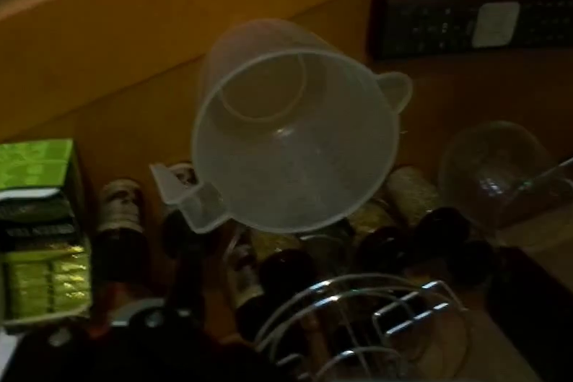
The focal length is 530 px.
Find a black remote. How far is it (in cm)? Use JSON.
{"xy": [543, 16], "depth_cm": 41.3}
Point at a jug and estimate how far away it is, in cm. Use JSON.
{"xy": [295, 133], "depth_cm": 44.6}
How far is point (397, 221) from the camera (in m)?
0.477
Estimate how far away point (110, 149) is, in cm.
44.2
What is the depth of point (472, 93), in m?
0.472
